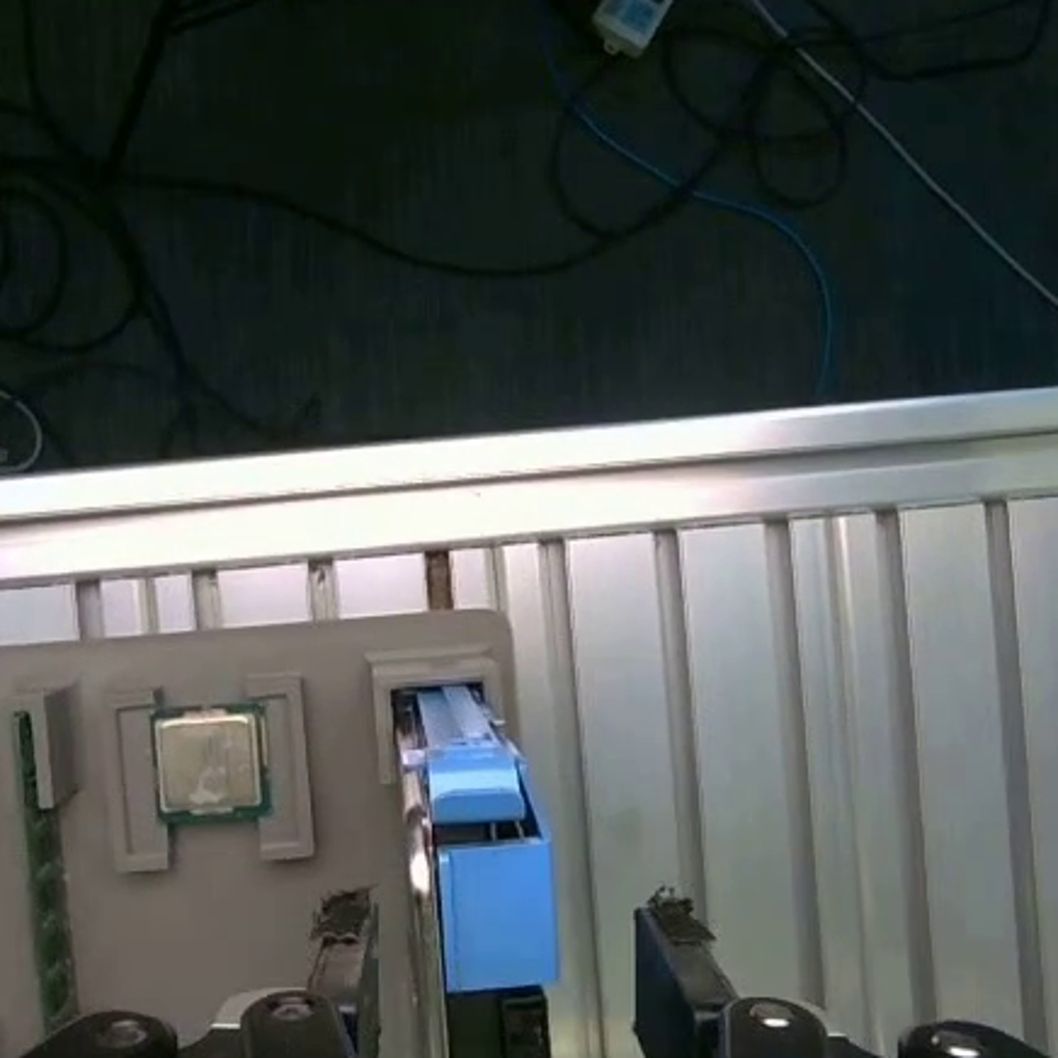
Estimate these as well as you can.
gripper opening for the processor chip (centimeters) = 3.4
